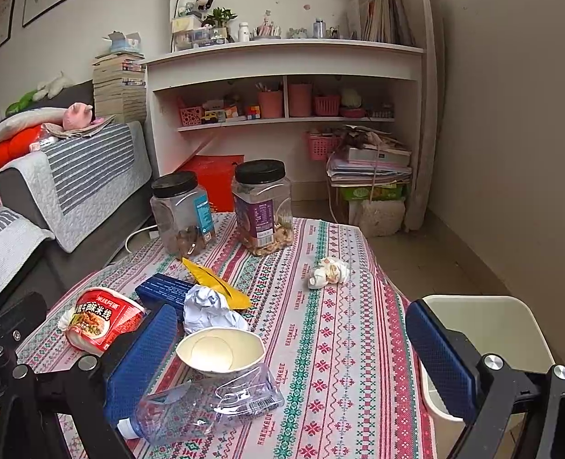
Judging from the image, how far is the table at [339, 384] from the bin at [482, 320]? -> 29.8 cm
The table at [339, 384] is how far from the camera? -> 28.6 cm
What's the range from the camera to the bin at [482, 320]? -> 37.9 cm
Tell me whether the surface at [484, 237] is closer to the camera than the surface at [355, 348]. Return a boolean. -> false
